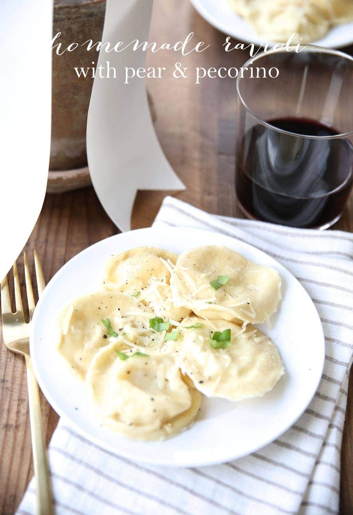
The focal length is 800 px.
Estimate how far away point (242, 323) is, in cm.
57.4
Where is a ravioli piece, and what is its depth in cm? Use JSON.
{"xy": [141, 394], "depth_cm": 51.7}
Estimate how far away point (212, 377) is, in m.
0.526
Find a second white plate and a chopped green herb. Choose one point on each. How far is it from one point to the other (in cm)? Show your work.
Second white plate: at (215, 413), depth ≈ 53.4 cm
Chopped green herb: at (126, 357), depth ≈ 53.4 cm
Offset in the image plane ≈ 7.0 cm
Depth offset = 53.4 - 53.4 = 0.0 cm
Distance = √(offset in the image plane² + depth offset²) = √(7.0² + 0.0²) = 7.0 cm
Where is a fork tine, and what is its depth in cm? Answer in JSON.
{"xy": [29, 287], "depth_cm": 63.8}
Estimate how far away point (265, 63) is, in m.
0.719
